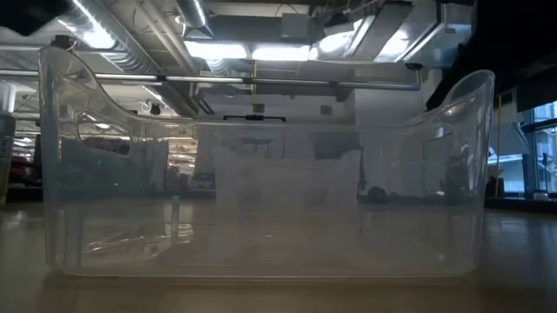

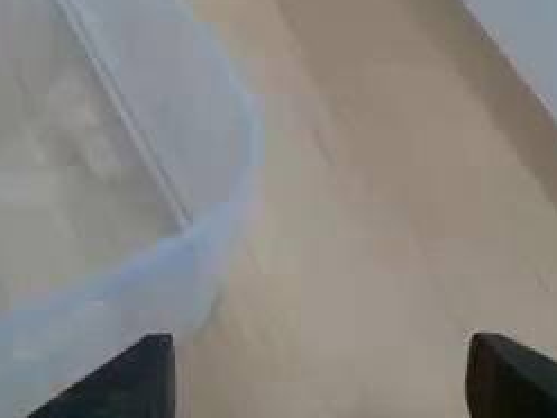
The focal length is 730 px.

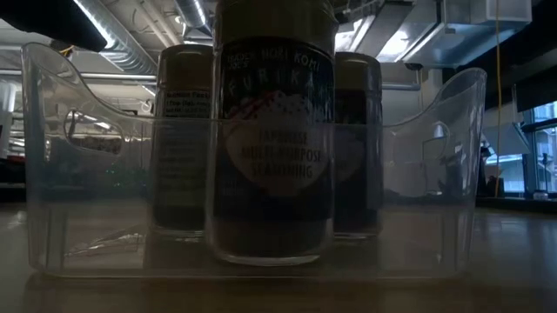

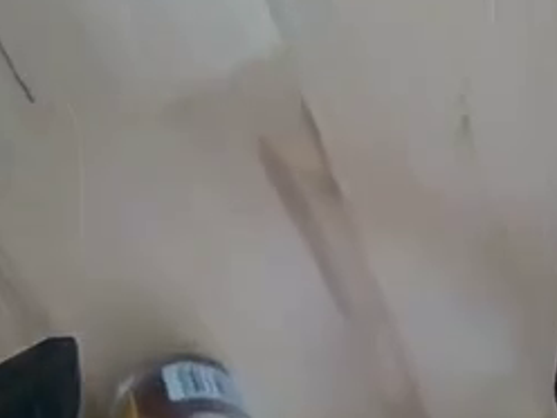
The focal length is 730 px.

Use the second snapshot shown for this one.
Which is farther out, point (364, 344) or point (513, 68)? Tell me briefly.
Point (513, 68), by depth.
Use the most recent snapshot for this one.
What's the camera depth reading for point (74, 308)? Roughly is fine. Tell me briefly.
21 cm or so.
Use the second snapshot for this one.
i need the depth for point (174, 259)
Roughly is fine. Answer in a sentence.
I'd estimate 22 cm.
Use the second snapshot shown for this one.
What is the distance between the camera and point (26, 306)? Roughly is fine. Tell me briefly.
Roughly 21 cm.
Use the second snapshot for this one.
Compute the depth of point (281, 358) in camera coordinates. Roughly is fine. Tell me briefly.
Depth: 21 cm.
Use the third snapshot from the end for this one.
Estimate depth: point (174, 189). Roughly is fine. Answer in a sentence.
Its depth is about 24 cm.
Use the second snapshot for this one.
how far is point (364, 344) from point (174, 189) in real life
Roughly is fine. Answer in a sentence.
I'd say 8 cm.
